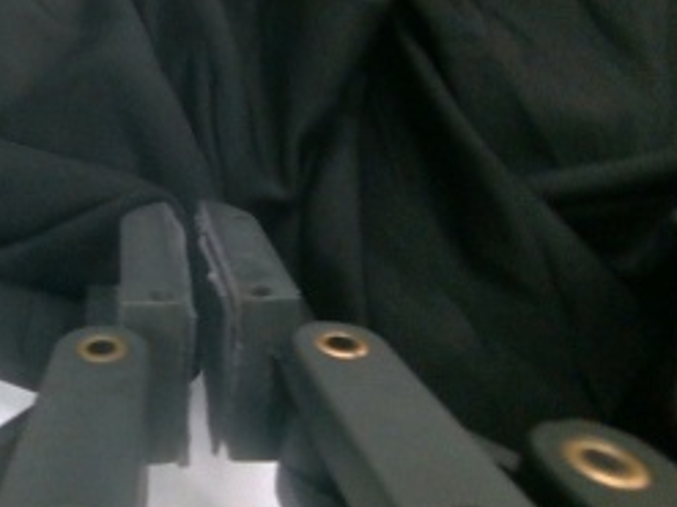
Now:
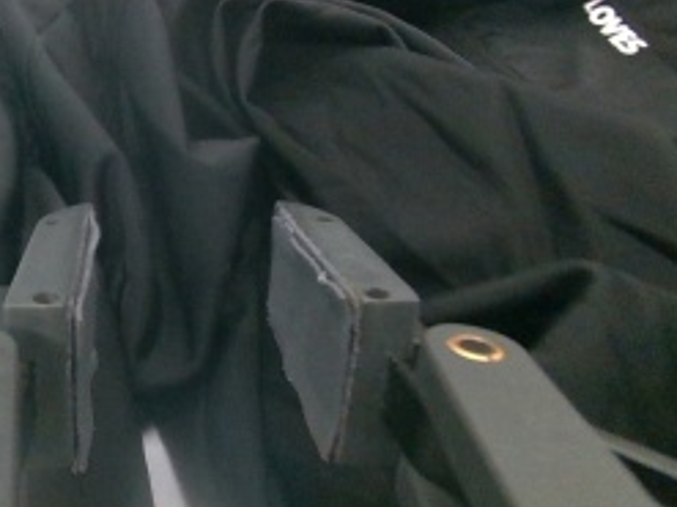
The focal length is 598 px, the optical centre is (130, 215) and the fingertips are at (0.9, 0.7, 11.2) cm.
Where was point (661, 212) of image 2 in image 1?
out of view
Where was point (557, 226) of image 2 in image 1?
out of view
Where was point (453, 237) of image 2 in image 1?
[580, 109]
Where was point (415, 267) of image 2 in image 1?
[530, 136]
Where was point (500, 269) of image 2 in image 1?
[622, 150]
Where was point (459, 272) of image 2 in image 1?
[577, 148]
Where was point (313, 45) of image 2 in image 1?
out of view
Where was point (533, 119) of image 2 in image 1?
out of view
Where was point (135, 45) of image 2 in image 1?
out of view
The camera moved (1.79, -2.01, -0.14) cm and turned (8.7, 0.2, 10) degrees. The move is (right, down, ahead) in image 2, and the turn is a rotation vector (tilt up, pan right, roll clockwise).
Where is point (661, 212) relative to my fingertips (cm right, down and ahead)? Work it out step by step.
Same point in image 1: out of view, so can't triangulate
Depth by eye: about 10.7 cm
Right of the camera = (x - centre x) * depth / focal length = (661 - 130) * 10.7 / 598 = 9.5 cm
Down from the camera = (y - centre y) * depth / focal length = (212 - 215) * 10.7 / 598 = -0.1 cm
From the fingertips = (right, down, depth) - fingertips = (9.5, -0.1, 10.7) - (0.9, 0.7, 11.2) = (8.6, -0.8, -0.5) cm
Is that point where the fingertips would close? no
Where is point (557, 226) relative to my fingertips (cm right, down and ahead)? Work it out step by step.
Same point in image 1: out of view, so can't triangulate
Depth by eye: about 11.6 cm
Right of the camera = (x - centre x) * depth / focal length = (557 - 130) * 11.6 / 598 = 8.3 cm
Down from the camera = (y - centre y) * depth / focal length = (226 - 215) * 11.6 / 598 = 0.2 cm
From the fingertips = (right, down, depth) - fingertips = (8.3, 0.2, 11.6) - (0.9, 0.7, 11.2) = (7.4, -0.5, 0.4) cm
Is that point where the fingertips would close? no
